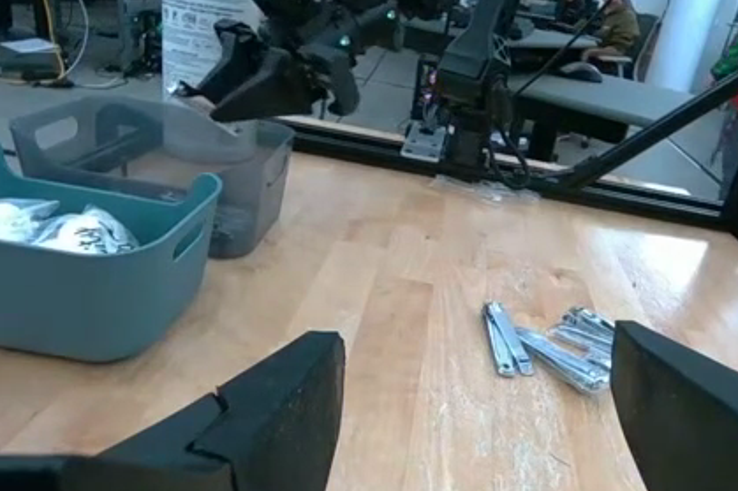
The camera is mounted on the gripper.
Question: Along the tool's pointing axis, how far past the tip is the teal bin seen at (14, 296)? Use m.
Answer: The teal bin seen at (14, 296) is 0.170 m ahead.

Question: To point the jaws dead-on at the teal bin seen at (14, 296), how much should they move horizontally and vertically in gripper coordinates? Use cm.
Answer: Aligning the claw with the teal bin seen at (14, 296) in gripper coordinates takes 22.4 cm to the left and 7.2 cm down.

